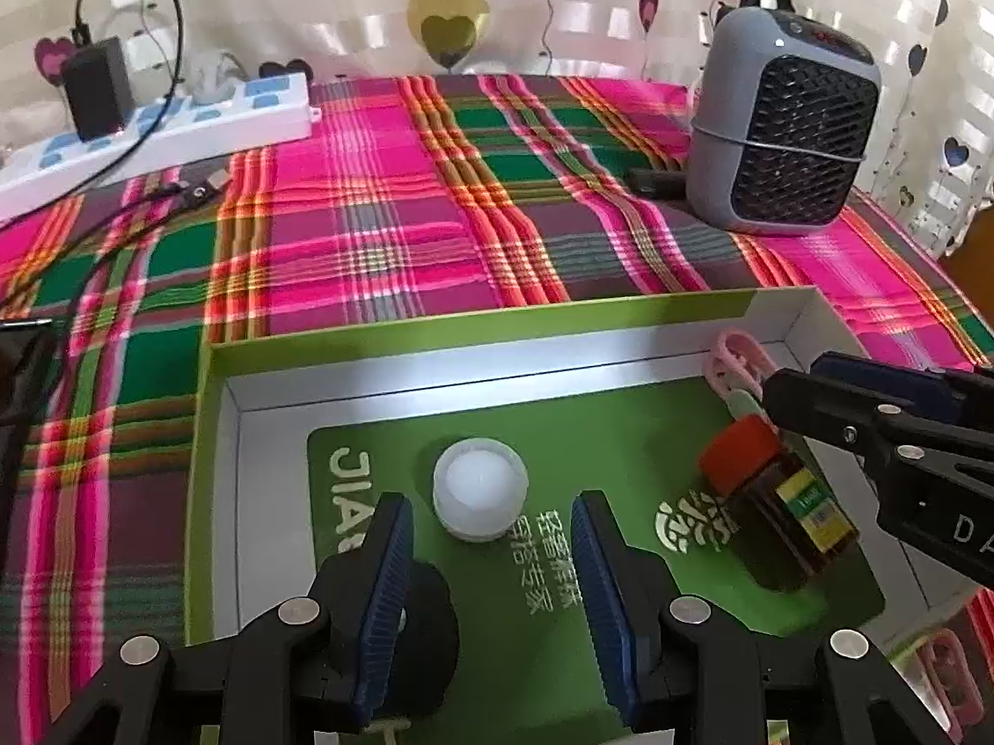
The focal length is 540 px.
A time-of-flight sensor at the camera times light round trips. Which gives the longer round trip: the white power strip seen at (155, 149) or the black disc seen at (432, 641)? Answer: the white power strip
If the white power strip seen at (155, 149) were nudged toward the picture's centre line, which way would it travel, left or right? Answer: right
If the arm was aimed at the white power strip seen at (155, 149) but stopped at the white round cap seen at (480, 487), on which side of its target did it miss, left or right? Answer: right
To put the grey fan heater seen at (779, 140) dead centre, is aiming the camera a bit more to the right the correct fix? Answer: yes
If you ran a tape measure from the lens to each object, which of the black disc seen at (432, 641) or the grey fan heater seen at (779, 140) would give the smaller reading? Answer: the black disc
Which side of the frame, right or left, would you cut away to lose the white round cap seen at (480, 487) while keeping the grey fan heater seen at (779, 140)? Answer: left
